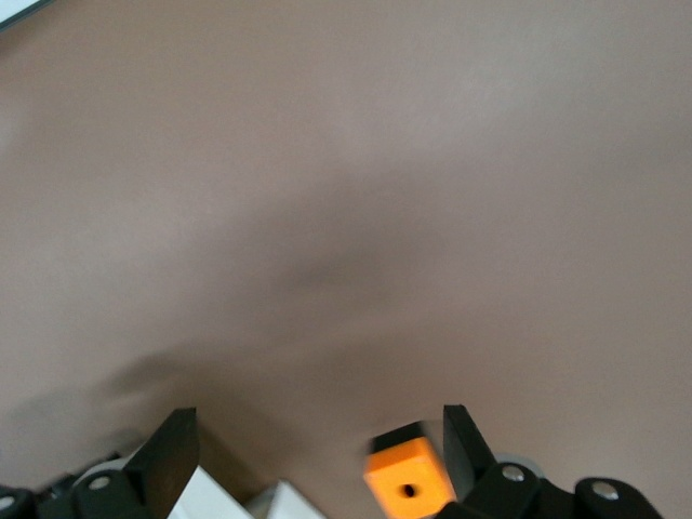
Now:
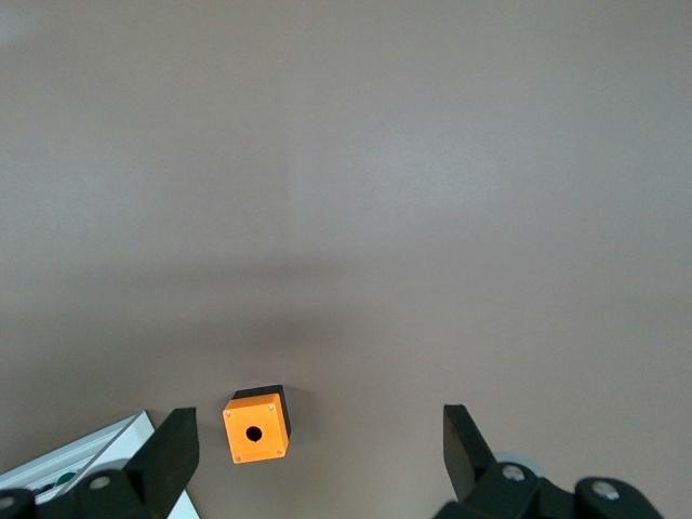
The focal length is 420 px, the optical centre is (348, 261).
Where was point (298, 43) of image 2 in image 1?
[310, 14]
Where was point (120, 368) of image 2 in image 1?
[244, 443]
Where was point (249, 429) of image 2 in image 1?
[402, 488]
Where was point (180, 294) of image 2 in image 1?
[276, 355]
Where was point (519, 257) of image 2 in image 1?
out of view
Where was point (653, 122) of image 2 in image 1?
out of view
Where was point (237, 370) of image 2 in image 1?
[365, 417]
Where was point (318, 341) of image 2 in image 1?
[447, 365]
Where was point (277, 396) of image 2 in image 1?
[420, 441]
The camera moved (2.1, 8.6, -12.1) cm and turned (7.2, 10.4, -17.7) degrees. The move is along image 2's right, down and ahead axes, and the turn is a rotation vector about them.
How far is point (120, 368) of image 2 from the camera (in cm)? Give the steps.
Same point in image 1: (244, 443)
Lens distortion: small
Without the rotation = (244, 443) rotated by (-7.2, -10.4, 17.7) degrees = (81, 467)
Disparity in y = 467 - 368 = 99 px
Pixels from centre = 467 - 261 = 206 px
Depth = (focal length · move down - pixels from centre · move ahead) / disparity = (420 · 8.6 - 206 · (-12.1)) / 99 = (3612 - (-2492.6)) / 99 = 6104.6 / 99 = 61.7 cm
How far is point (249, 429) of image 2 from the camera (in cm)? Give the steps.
Same point in image 1: (402, 488)
Lens distortion: small
Without the rotation = (402, 488) rotated by (-7.2, -10.4, 17.7) degrees = (241, 558)
Disparity in y = 558 - 429 = 129 px
Pixels from centre = 558 - 261 = 297 px
Depth = (focal length · move down - pixels from centre · move ahead) / disparity = (420 · 8.6 - 297 · (-12.1)) / 129 = (3612 - (-3593.7)) / 129 = 7205.7 / 129 = 55.9 cm
